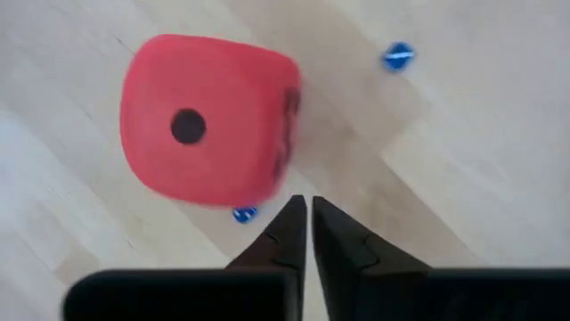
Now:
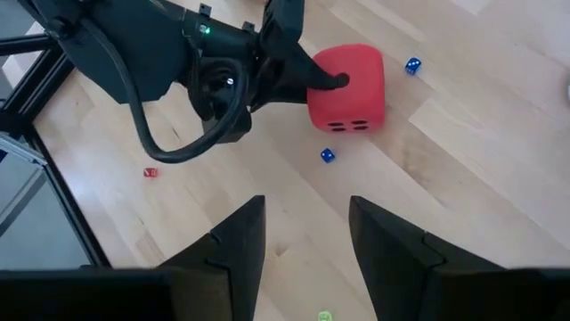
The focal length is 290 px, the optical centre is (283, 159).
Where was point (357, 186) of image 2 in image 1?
hidden
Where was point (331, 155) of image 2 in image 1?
[249, 213]
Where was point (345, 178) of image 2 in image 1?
hidden
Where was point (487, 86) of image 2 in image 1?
[518, 105]
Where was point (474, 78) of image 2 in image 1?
[498, 88]
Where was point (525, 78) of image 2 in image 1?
out of view
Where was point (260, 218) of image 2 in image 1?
on the gripper
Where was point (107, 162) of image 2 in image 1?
out of view
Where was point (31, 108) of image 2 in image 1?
out of view
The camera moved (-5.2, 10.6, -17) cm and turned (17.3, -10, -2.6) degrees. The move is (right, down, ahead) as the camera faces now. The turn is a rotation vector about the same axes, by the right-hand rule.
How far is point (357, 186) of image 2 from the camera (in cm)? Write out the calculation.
Match in image 1: hidden, so can't triangulate
Depth: about 35.6 cm
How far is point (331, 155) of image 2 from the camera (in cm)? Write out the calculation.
Match in image 1: (249, 213)
Lens distortion: small
Without the rotation = (249, 213) rotated by (-17.3, 10, 2.6) degrees = (294, 311)
Disparity in y = 311 - 155 = 156 px
Pixels from centre = 311 - 159 = 152 px
Depth = (focal length * move down - pixels from centre * move ahead) / disparity = (290 * 10.6 - 152 * (-17)) / 156 = (3074 - (-2584)) / 156 = 5658 / 156 = 36.3 cm
